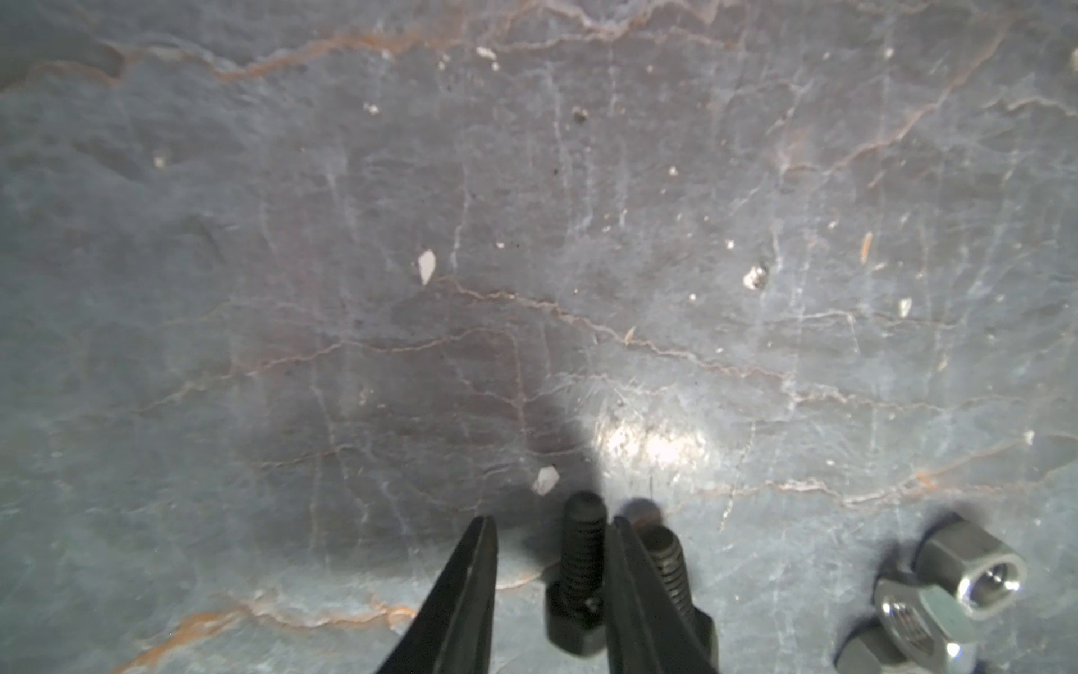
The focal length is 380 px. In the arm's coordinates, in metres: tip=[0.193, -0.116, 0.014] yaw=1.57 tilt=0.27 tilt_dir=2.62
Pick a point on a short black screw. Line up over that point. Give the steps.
Short black screw: at (585, 509)
Going straight down, the gripper lands at: (538, 516)
Error right in the picture ≈ 0.012 m
Error up in the picture ≈ 0.005 m
Picture right, in the arm's axes = (cos(yaw), sin(yaw)) = (cos(1.57), sin(1.57)) = (0.001, 1.000)
Picture up, in the arm's axes = (-sin(yaw), cos(yaw)) = (-1.000, 0.001)
Move = error right * picture right + error up * picture up = 0.012 * (0.001, 1.000) + 0.005 * (-1.000, 0.001) = (-0.005, 0.012) m
Target = tip + move = (0.193, -0.116) + (-0.005, 0.012) = (0.188, -0.104) m
Length of the move = sqrt((-0.005)^2 + 0.012^2) = 0.013 m
Lined up before the move (within 0.02 m)? 0.013 < 0.02, so yes
